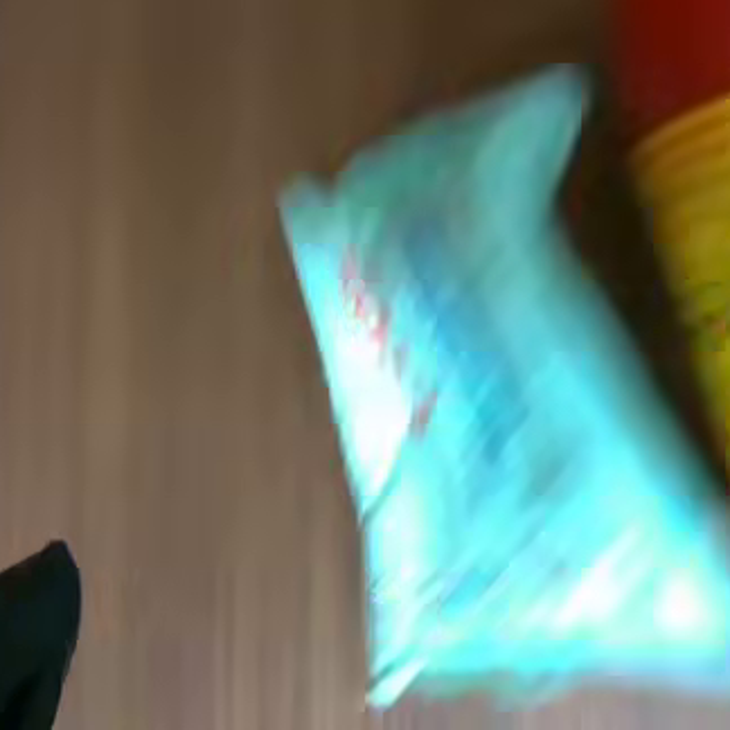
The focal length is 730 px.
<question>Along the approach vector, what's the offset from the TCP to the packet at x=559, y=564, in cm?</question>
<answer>about 3.7 cm</answer>
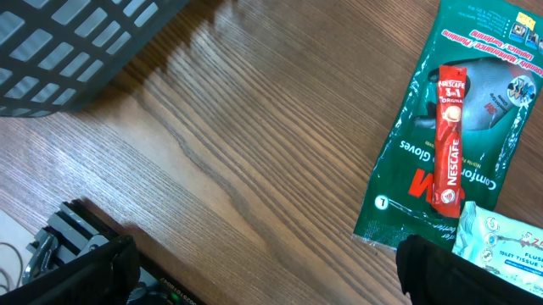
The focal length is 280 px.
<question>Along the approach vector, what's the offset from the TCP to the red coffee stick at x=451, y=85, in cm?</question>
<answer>about 21.4 cm</answer>
